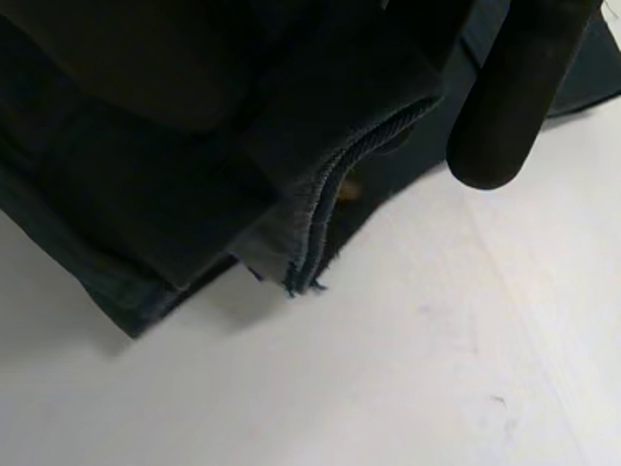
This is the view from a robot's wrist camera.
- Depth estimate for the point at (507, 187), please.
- 11.5 inches, roughly.
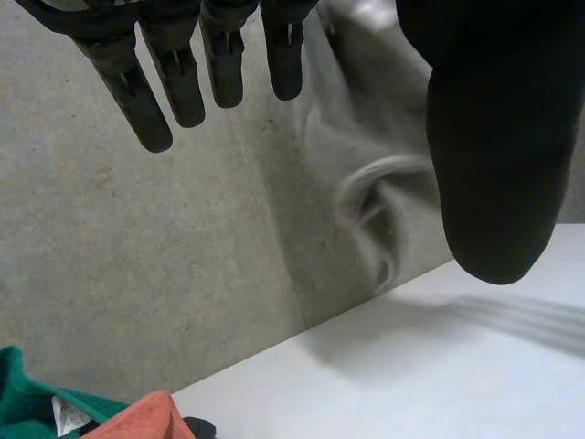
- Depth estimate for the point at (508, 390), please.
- 14.6 inches, roughly.
